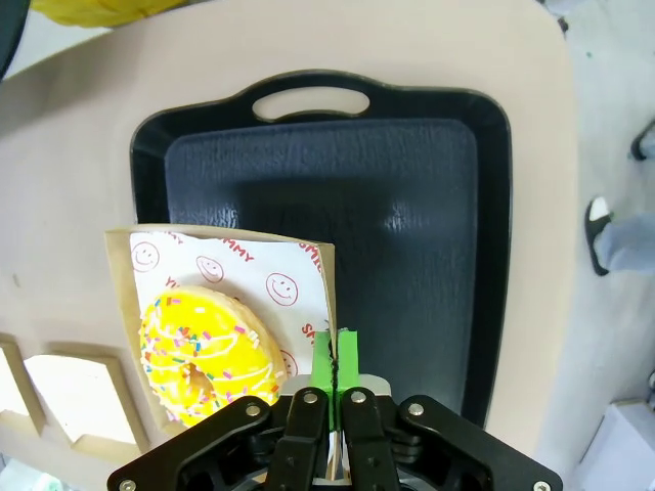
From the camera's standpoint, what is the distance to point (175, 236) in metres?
0.165

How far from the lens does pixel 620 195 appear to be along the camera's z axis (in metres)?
1.085

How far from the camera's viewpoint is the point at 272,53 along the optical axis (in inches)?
10.30

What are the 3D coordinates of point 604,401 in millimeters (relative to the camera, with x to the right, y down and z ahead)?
(1282, 686, 1284)

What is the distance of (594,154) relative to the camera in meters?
1.061

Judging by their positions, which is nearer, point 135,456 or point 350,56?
point 350,56

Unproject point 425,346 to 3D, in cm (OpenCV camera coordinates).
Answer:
(8.2, 7.9, 30.3)

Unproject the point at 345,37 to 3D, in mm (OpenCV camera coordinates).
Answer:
(13, -169, 255)

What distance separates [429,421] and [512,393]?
0.937 feet

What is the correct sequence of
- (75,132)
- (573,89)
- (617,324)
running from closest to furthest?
1. (573,89)
2. (75,132)
3. (617,324)

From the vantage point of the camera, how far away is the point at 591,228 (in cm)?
112.1

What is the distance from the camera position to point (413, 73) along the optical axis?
258 mm

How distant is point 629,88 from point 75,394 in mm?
1793

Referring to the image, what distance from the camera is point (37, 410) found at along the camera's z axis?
366mm

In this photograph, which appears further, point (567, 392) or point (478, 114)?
point (567, 392)

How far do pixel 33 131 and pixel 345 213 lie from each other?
0.339m

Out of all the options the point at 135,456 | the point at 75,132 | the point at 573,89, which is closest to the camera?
the point at 573,89

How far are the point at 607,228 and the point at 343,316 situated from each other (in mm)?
1268

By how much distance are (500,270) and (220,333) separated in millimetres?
210

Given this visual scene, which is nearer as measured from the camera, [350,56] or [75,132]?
[350,56]

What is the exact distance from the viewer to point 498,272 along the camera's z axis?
0.865 feet

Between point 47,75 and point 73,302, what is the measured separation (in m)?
0.244

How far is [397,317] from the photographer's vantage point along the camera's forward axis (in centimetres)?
29.8
